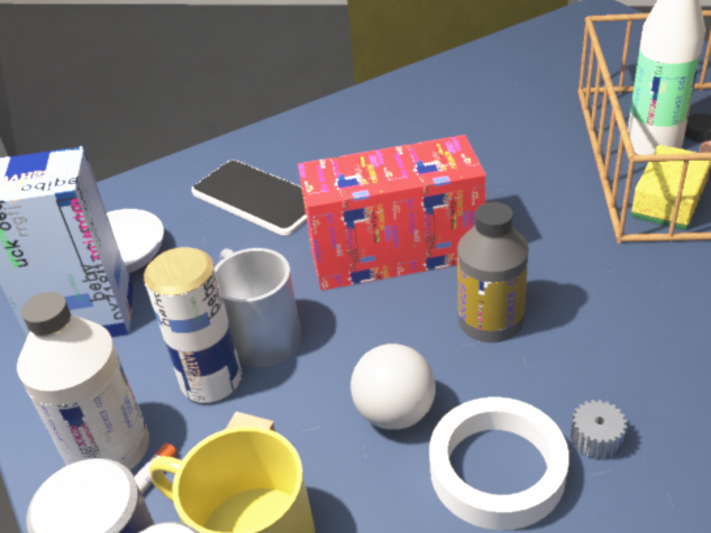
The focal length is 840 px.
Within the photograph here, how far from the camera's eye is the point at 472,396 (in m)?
0.695

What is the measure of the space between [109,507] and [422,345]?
325 mm

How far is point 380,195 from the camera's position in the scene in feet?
2.440

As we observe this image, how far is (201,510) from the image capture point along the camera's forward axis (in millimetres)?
613

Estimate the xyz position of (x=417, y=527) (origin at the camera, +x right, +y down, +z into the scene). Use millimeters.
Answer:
(45, 189, 610)

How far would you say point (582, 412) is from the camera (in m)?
0.646

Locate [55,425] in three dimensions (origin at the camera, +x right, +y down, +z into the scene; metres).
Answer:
(-0.219, 0.116, 0.618)

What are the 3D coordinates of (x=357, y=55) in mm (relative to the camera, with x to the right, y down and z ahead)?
(6, -678, 2698)

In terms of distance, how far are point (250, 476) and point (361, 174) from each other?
289 millimetres

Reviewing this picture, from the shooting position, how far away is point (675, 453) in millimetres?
637

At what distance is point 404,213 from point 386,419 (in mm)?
205

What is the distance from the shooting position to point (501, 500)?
23.33 inches

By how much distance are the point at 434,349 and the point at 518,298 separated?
0.086m

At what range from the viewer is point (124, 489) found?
51.0 cm

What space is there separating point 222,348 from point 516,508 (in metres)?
0.260

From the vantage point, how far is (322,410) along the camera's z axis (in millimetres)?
697

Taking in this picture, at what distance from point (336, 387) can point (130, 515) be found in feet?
0.815

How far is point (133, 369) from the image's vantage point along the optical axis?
29.53 inches
